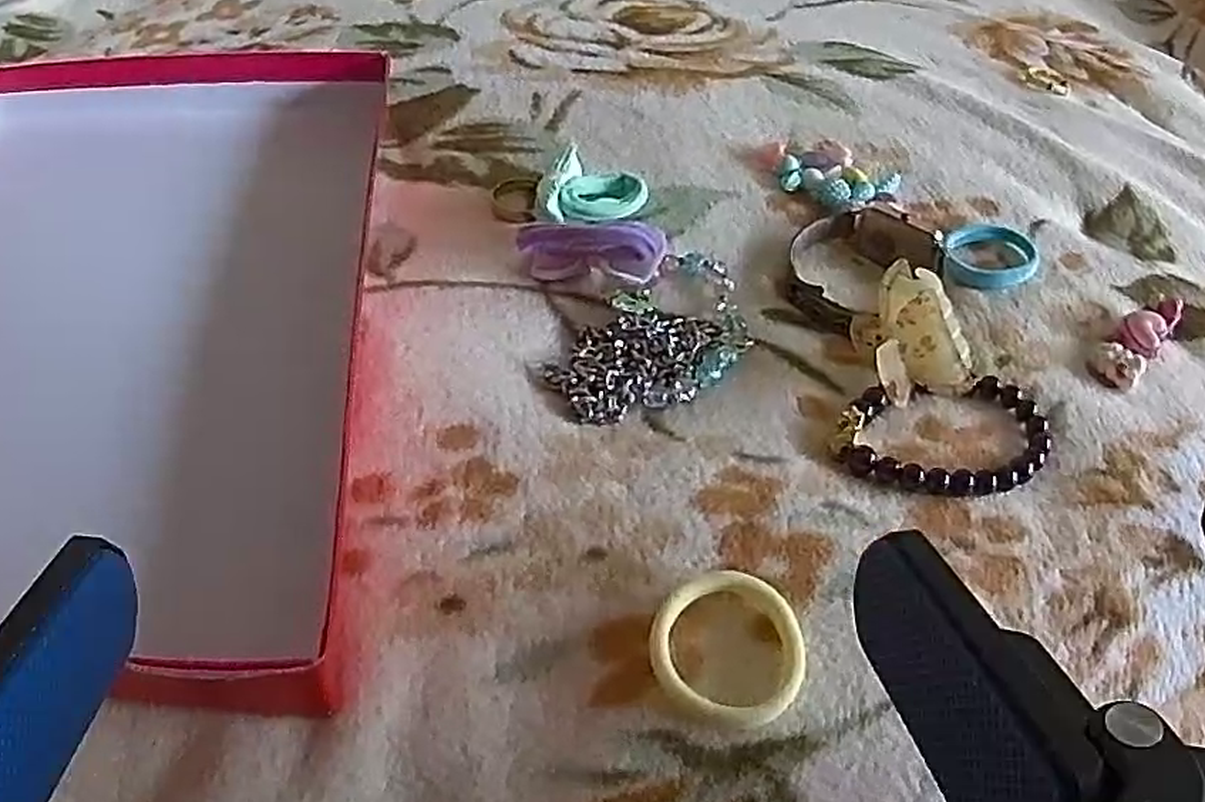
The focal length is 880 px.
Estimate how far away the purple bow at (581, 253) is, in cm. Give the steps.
Real size ≈ 5.1 cm
Edge pixels: (521, 253), (666, 253)
Apparent size = 666 − 521 = 145 px
Distance = focal length × real size / apparent size = 880 × 5.1 / 145 = 31.0 cm
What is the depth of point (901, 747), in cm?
16.1
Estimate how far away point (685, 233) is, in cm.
32.2
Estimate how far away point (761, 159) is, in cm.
35.4
